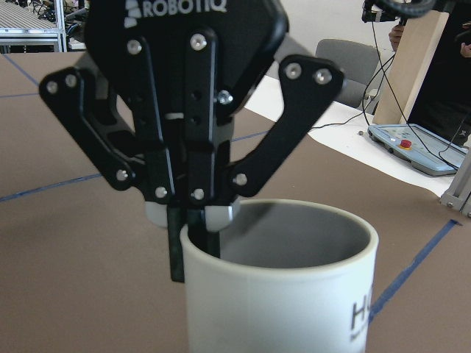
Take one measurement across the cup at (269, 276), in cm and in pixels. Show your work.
Physical span ≈ 7.5 cm
Endpoints: (185, 276), (372, 276)
Span in the image = 372 − 185 = 187 px
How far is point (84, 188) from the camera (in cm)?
48.9
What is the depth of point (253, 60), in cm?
12.8
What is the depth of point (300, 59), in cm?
12.2
